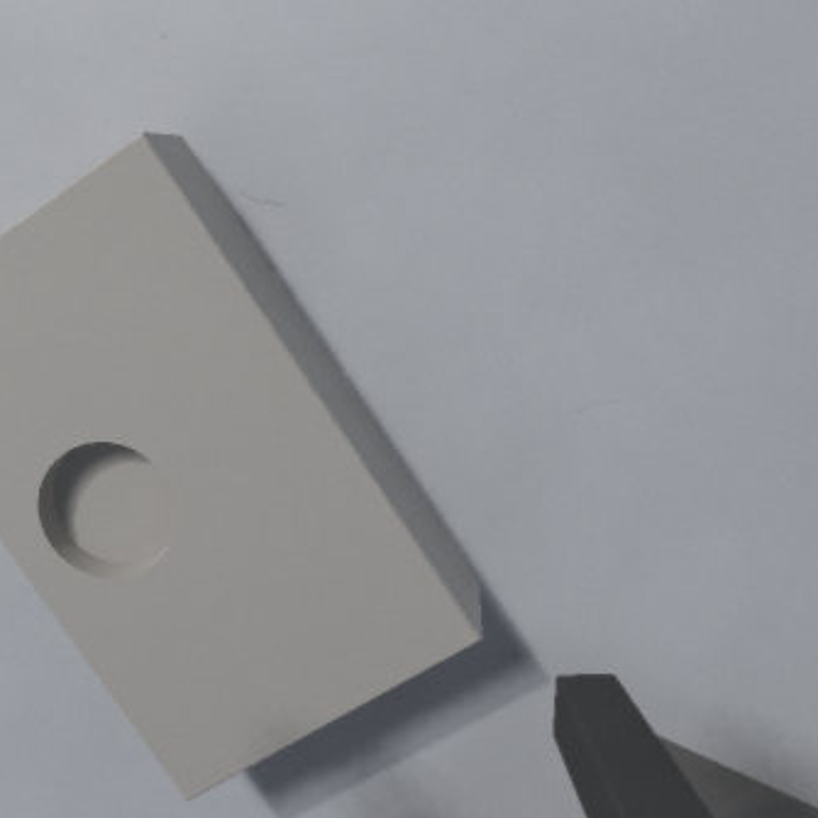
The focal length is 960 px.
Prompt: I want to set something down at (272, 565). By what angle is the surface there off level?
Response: Approximately 0°

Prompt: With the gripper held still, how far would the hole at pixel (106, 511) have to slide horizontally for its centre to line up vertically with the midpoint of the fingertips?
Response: Approximately 4.3 cm

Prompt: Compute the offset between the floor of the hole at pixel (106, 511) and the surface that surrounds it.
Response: Approximately 0.7 cm

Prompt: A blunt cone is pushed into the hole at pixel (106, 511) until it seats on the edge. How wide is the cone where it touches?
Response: Approximately 2.8 cm

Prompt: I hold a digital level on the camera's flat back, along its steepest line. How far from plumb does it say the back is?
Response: Approximately 75°

